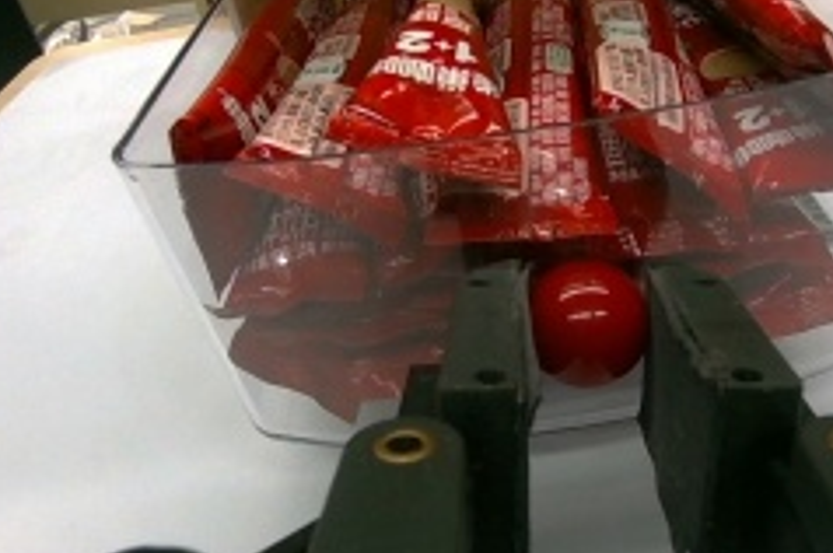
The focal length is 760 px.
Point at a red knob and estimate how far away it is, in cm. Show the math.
Location: (586, 320)
Opposite edges: (588, 260), (588, 386)
Size in the image = 386 - 260 = 126 px
Physical size ≈ 1.6 cm
Distance from the camera = focal length · physical size / size in the image = 760 · 1.6 / 126 = 9.7 cm
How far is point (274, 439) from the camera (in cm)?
16.8
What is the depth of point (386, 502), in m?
0.063
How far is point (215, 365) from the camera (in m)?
0.191
